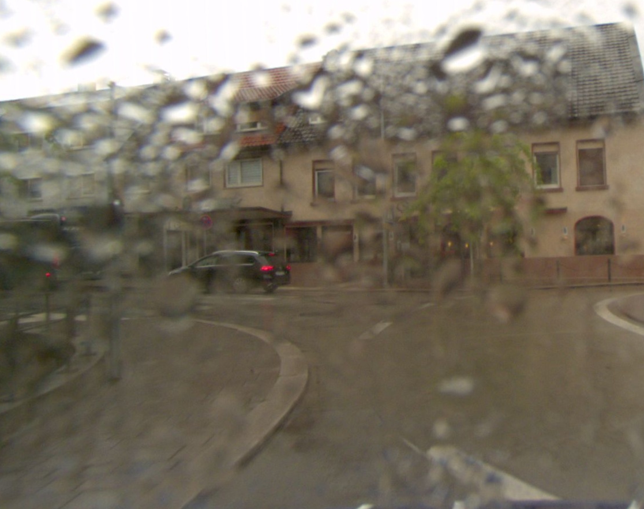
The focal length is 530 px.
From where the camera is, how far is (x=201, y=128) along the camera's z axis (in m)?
29.2

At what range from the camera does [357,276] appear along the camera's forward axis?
23891 millimetres

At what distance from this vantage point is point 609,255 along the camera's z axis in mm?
18977

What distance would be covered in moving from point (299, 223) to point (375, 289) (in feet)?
21.8

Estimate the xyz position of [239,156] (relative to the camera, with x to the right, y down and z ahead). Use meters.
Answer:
(-3.62, -4.76, 27.28)

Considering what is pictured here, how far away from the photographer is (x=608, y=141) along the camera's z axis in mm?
18746

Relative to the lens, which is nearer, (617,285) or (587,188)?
(617,285)

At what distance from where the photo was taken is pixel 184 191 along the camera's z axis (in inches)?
1135

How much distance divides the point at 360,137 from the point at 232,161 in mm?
7097

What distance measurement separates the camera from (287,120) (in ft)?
88.4

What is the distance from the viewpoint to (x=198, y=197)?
93.2ft

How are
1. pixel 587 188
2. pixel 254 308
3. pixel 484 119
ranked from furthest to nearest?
pixel 484 119
pixel 587 188
pixel 254 308

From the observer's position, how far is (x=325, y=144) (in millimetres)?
24429

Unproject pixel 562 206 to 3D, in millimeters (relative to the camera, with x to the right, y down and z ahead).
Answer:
(9727, -1930, 19641)

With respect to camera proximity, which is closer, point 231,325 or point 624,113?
point 231,325

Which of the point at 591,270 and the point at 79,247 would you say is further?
the point at 79,247

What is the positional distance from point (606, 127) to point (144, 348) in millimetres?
17991

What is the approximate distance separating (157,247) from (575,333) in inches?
1004

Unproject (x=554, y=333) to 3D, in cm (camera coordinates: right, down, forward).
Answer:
(371, 128, 783)

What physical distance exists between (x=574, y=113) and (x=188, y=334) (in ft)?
54.7

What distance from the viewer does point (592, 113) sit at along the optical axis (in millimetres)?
18769

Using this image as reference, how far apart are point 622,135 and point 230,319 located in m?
16.0

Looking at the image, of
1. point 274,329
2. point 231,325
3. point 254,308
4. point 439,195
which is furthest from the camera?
point 439,195
